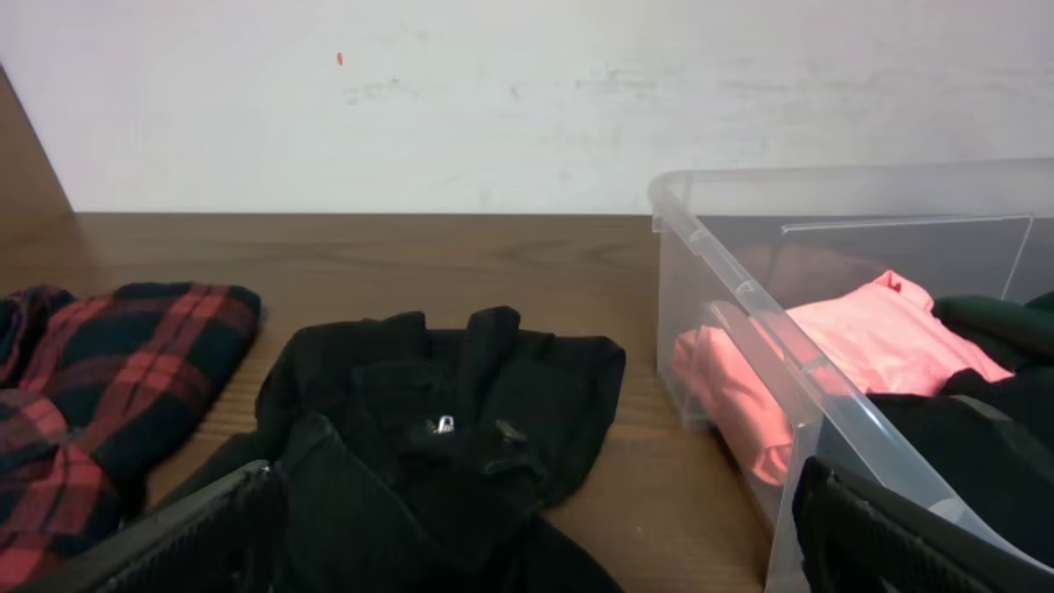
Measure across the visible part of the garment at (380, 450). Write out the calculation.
Actual size ≈ 18.6 cm
Edges: (218, 450), (598, 450)
Size in the image = 598 − 218 = 380 px
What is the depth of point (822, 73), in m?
0.529
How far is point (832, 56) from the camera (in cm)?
52.1
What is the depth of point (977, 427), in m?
0.214
